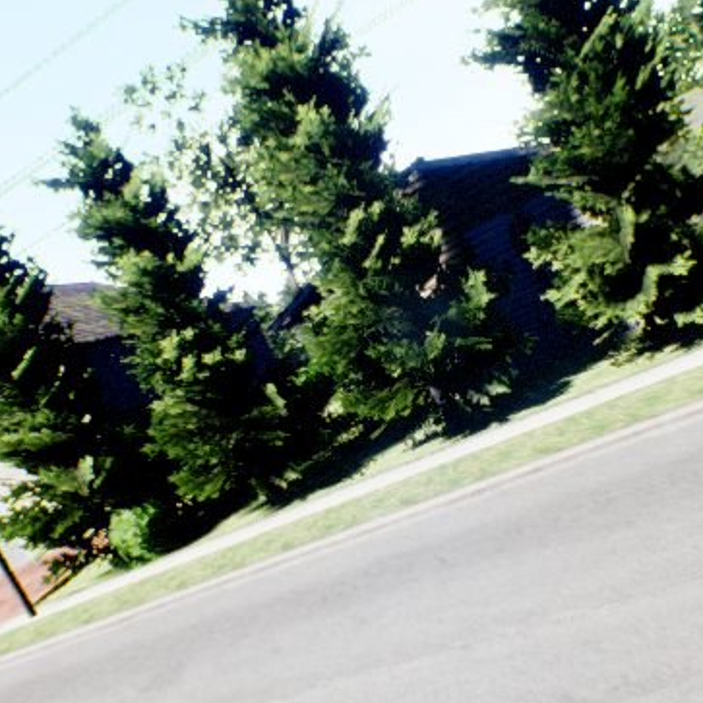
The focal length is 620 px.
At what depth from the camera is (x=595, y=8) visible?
1212cm

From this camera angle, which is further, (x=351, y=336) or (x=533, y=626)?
(x=351, y=336)

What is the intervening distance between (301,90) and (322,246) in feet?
10.8

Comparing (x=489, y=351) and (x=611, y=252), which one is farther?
(x=489, y=351)

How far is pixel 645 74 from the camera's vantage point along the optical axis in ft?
37.8

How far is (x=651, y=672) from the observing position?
4.19m

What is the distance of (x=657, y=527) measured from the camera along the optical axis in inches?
240

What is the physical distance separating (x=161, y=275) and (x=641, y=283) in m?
11.1

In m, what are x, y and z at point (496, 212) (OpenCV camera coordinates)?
(4.11, -3.84, 17.26)

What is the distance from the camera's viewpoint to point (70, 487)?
55.8 feet

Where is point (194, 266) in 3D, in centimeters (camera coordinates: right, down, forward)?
(-378, -204, 1607)

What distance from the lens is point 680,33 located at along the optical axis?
63231mm

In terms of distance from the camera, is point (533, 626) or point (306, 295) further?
point (306, 295)

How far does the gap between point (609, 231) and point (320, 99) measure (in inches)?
272

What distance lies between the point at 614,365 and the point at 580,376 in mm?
889

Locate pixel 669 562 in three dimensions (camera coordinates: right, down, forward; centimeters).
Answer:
(299, 199, 540)

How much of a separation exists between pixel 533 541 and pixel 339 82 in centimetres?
1057

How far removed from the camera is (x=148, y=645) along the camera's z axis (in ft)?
34.5

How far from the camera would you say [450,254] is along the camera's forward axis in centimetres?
1789

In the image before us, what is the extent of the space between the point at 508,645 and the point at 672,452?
3.93 m

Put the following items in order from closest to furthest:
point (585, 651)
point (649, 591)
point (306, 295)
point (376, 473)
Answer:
point (585, 651)
point (649, 591)
point (376, 473)
point (306, 295)

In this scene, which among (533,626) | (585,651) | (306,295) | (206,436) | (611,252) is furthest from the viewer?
(306,295)

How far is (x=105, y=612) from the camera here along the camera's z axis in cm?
1375
